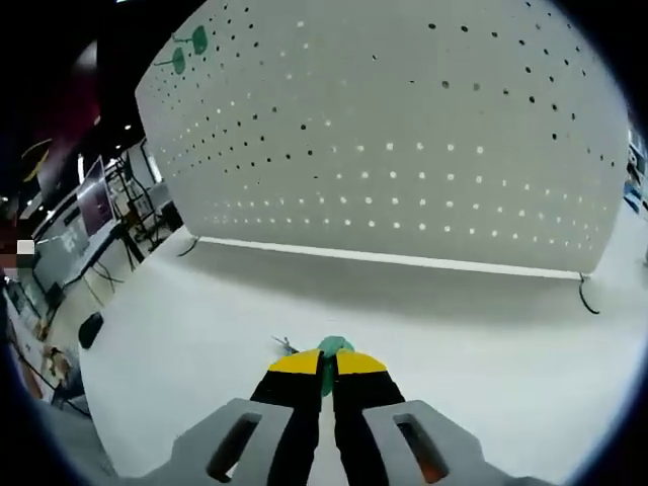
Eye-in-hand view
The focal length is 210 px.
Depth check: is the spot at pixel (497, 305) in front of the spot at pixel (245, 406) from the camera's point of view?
no

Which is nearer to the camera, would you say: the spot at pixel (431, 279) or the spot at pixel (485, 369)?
Closer: the spot at pixel (485, 369)

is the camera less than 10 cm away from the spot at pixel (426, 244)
no

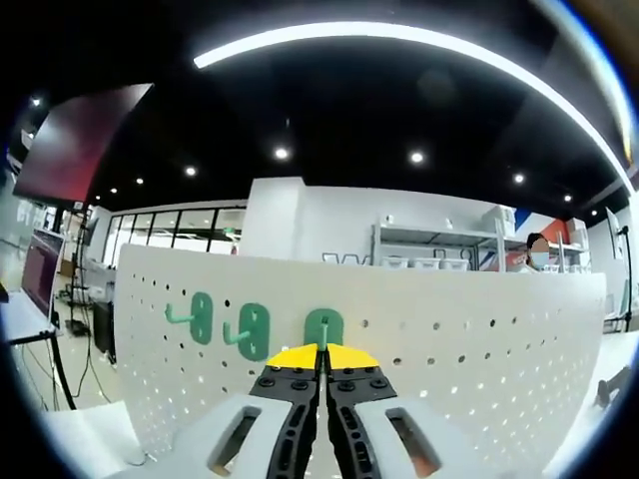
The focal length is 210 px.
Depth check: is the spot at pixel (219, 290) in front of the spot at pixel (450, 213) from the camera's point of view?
yes

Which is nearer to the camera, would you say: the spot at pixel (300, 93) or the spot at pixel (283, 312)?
Closer: the spot at pixel (283, 312)

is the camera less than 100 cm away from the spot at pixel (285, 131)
no

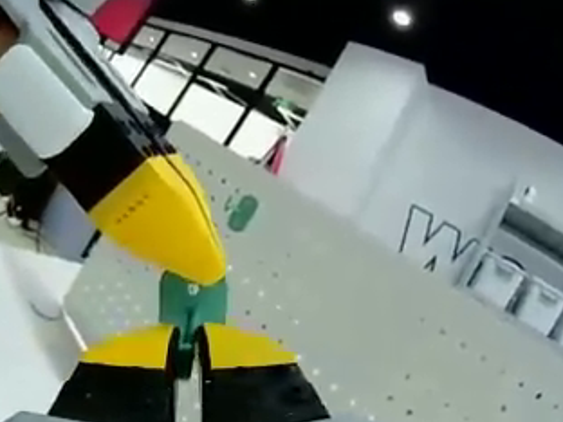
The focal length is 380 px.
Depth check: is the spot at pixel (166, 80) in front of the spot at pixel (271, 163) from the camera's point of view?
no

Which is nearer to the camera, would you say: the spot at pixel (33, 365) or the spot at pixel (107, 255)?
Closer: the spot at pixel (33, 365)

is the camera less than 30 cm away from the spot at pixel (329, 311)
no

